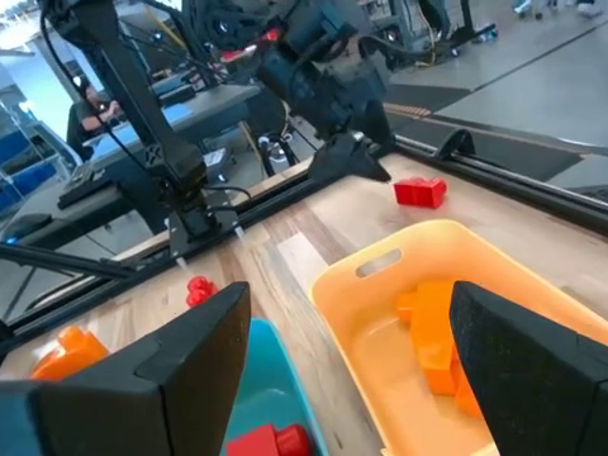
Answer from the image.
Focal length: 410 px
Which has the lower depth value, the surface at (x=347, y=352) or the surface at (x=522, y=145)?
The surface at (x=347, y=352) is nearer the lens.
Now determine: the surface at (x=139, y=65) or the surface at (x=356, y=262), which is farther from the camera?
My answer is the surface at (x=139, y=65).
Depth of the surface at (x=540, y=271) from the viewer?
Estimated at 37.1 cm.
